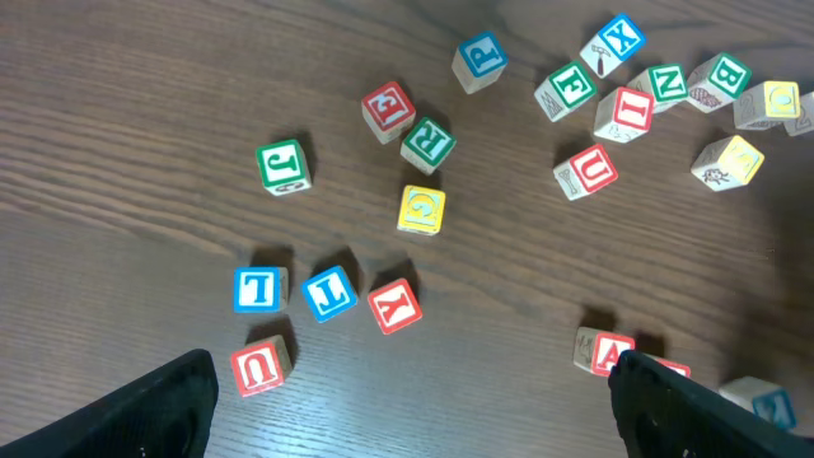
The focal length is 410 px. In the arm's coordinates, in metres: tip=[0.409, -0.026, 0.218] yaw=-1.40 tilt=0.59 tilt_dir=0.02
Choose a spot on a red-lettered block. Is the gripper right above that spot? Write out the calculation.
Red-lettered block: at (394, 304)
Spot straight below the gripper: (379, 312)
Gap right in the image ≈ 0.010 m
Gap up in the image ≈ 0.005 m
Image right, in the arm's axes = (cos(yaw), sin(yaw)) = (cos(-1.40), sin(-1.40)) = (0.170, -0.985)
Image up, in the arm's axes = (-sin(yaw), cos(yaw)) = (0.985, 0.170)
Move = gap right × image right + gap up × image up = 0.010 × (0.170, -0.985) + 0.005 × (0.985, 0.170) = (0.007, -0.009) m
New position = tip + move = (0.409, -0.026) + (0.007, -0.009) = (0.416, -0.035) m
Length of the move = √(0.007² + (-0.009)²) = 0.011 m
Lined up (within 0.02 m)? 0.011 < 0.02, so yes
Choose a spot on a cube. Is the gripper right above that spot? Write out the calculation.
Cube: at (728, 164)
Spot straight below the gripper: (379, 312)
Gap right in the image ≈ 0.265 m
Gap up in the image ≈ 0.115 m
Image right, in the arm's axes = (cos(yaw), sin(yaw)) = (cos(-1.40), sin(-1.40)) = (0.170, -0.985)
Image up, in the arm's axes = (-sin(yaw), cos(yaw)) = (0.985, 0.170)
Move = gap right × image right + gap up × image up = 0.265 × (0.170, -0.985) + 0.115 × (0.985, 0.170) = (0.158, -0.241) m
New position = tip + move = (0.409, -0.026) + (0.158, -0.241) = (0.567, -0.267) m
Length of the move = √(0.158² + (-0.241)²) = 0.288 m
Lined up (within 0.02 m)? 0.288 ≥ 0.02, so no
